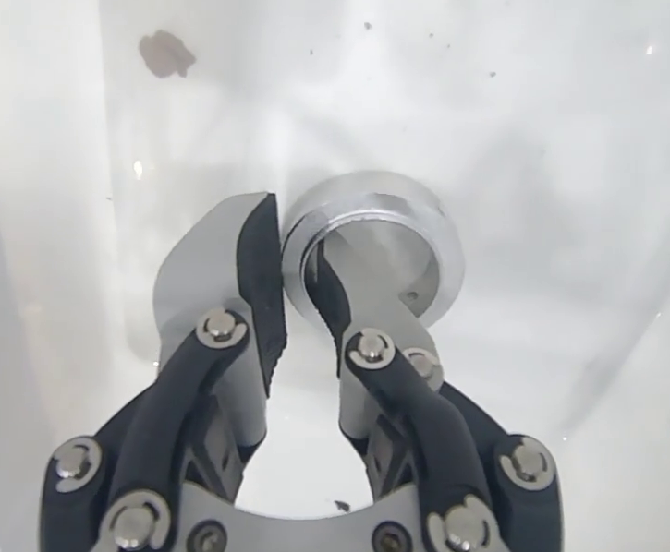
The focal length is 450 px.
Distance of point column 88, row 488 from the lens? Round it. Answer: Depth: 0.07 m.
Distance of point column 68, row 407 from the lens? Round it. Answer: Depth: 0.18 m.
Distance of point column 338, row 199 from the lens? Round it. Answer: Depth: 0.13 m.
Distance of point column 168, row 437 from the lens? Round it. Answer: Depth: 0.07 m.
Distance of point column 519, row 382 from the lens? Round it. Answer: Depth: 0.17 m.
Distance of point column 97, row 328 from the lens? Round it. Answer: Depth: 0.16 m.
